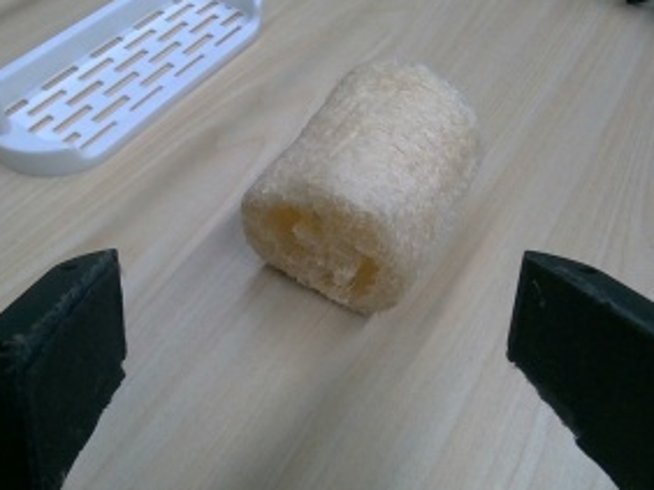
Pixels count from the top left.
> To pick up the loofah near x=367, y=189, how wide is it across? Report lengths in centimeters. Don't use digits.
Six centimetres.
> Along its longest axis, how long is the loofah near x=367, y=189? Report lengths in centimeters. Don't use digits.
Nine centimetres.
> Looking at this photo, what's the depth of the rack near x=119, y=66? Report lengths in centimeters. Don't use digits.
Twenty-six centimetres.
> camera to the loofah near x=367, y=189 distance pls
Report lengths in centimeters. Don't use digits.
Fifteen centimetres.
